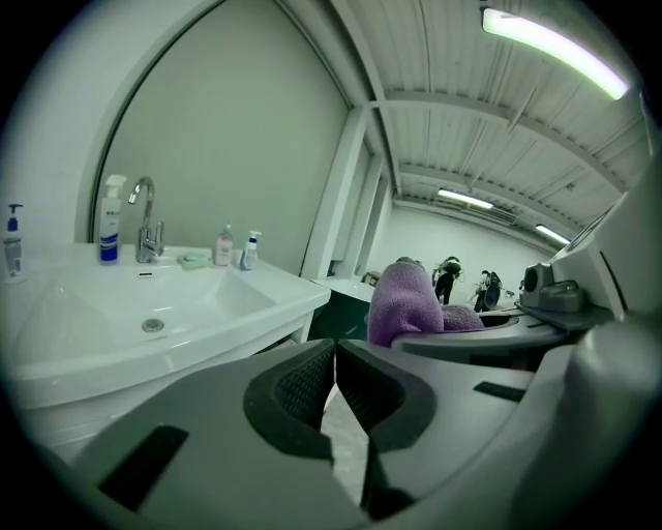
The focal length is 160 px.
**Please compute the straight-line distance between the cloth at (407, 303) and the point at (384, 147). [cm] Round it. Return JSON.**
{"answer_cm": 288}

**Is the point at (369, 243) at less than 200 centimetres from the camera? Return JSON.**
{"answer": false}

**Determine whether the cloth at (407, 303) or the point at (463, 222) is closer to the camera. Return JSON.**
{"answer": "cloth at (407, 303)"}

**Is it the case that the point at (367, 242) lies farther from the camera than the point at (384, 147)? Return JSON.**
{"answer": true}

**The point at (383, 254) vs the point at (435, 170): is the first one farther from the camera? Return JSON.**
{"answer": true}

